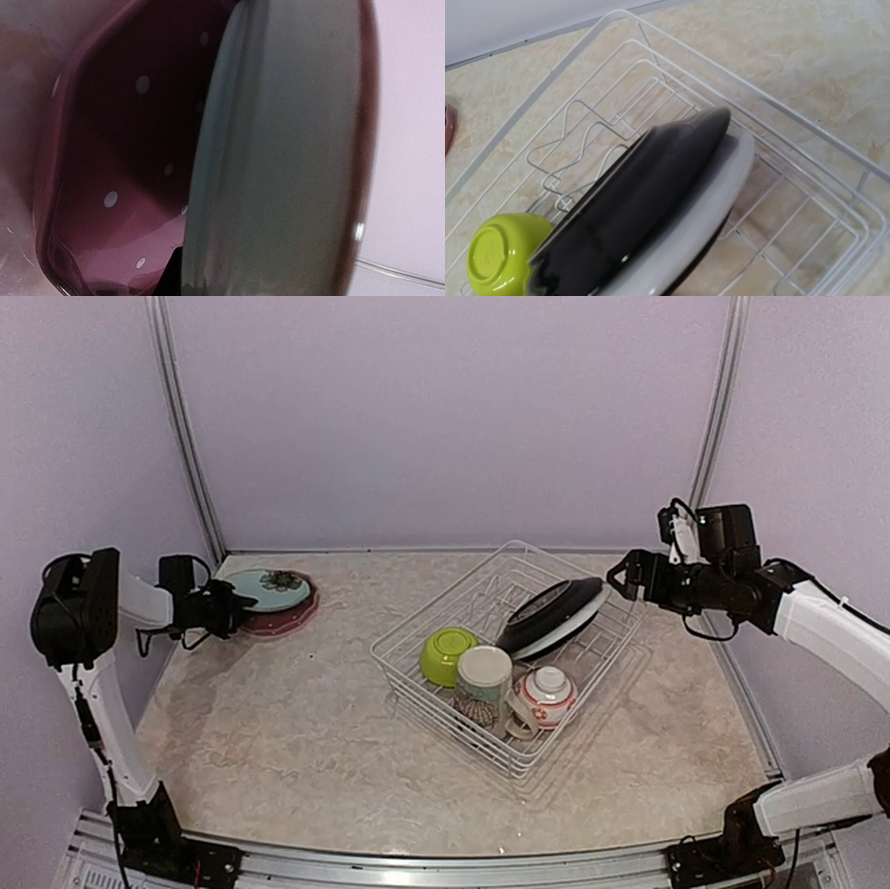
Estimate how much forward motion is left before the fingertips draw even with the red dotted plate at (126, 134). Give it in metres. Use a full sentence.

In the gripper's forward direction, the gap from the tips to the red dotted plate at (126, 134) measures 0.023 m.

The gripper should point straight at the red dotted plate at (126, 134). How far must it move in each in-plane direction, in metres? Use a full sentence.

To face the red dotted plate at (126, 134) head-on, the hand should translate 0.030 m to the left and 0.039 m up.

